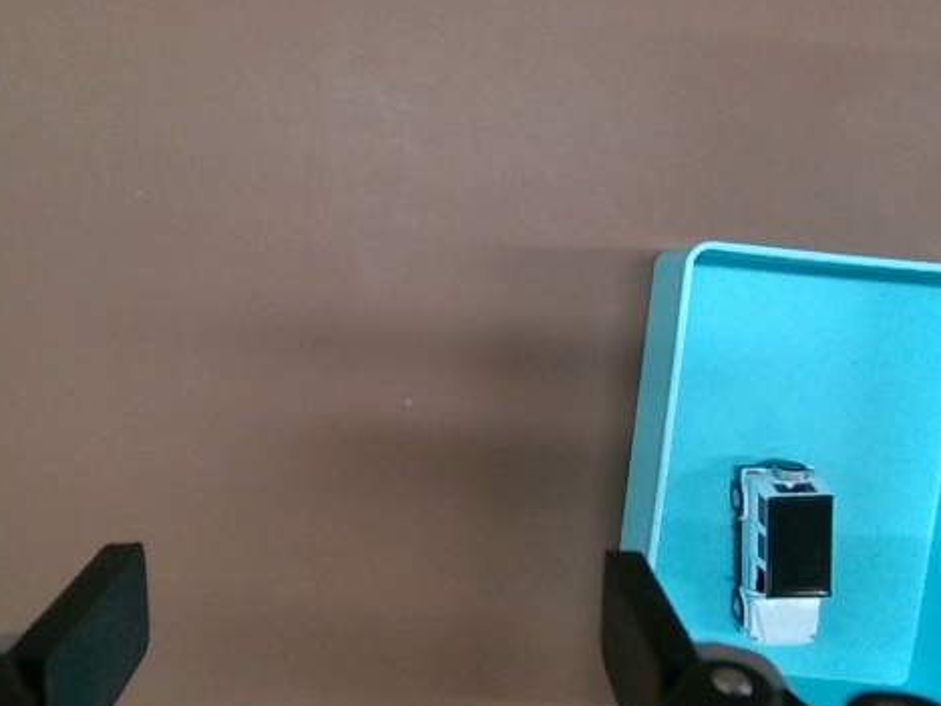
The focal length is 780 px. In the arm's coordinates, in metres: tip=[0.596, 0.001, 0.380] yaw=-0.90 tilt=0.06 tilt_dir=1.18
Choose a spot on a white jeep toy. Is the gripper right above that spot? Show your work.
White jeep toy: at (783, 554)
Where the gripper would land: (429, 338)
Error right in the image: about 0.230 m
Error up in the image: about -0.138 m
Image right, in the arm's axes = (cos(yaw), sin(yaw)) = (cos(-0.90), sin(-0.90)) = (0.622, -0.783)
Image up, in the arm's axes = (-sin(yaw), cos(yaw)) = (0.783, 0.622)
Move = error right * image right + error up * image up = 0.230 * (0.622, -0.783) + (-0.138) * (0.783, 0.622) = (0.035, -0.266) m
Goal = tip + move = (0.596, 0.001) + (0.035, -0.266) = (0.631, -0.265) m
Distance to move = sqrt(0.035^2 + (-0.266)^2) = 0.268 m
Lined up (within 0.02 m)? 0.268 >= 0.02, so no
